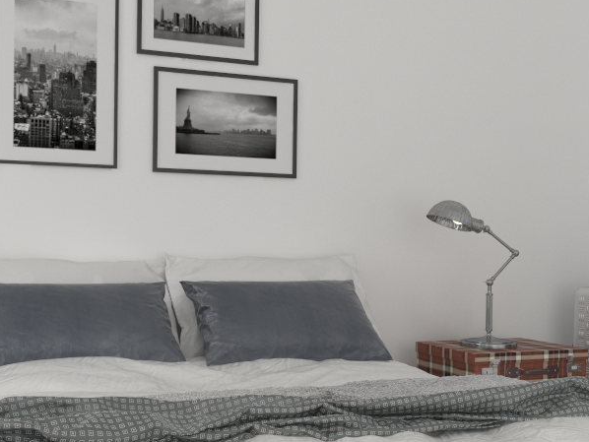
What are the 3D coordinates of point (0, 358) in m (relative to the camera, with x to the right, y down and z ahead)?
(-1.05, 0.49, 3.11)

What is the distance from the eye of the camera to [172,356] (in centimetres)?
336

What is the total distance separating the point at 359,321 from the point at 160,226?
3.42ft

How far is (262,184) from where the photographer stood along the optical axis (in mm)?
4266

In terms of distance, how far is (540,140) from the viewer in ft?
16.2

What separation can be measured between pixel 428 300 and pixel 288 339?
4.30ft

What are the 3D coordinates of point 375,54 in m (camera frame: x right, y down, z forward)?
(0.42, -0.85, 4.53)

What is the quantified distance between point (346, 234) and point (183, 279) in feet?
3.17

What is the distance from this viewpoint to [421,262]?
4615 millimetres

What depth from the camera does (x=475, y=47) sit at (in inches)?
188

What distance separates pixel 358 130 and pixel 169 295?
1.30 m

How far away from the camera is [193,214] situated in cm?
412

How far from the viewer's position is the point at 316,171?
438cm

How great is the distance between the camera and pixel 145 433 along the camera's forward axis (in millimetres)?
2106

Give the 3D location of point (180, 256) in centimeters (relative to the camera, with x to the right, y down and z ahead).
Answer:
(-52, 16, 400)

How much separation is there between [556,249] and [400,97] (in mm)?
1294

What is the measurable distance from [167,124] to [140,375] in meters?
1.40

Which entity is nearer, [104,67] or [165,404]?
[165,404]

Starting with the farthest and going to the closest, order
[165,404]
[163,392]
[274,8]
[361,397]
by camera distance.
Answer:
[274,8] > [163,392] > [361,397] > [165,404]

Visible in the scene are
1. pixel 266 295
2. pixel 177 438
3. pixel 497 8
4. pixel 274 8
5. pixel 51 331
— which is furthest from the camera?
pixel 497 8

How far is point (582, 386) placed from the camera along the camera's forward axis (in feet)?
8.66

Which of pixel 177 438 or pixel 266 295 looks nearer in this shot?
pixel 177 438

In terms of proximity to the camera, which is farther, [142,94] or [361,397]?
[142,94]
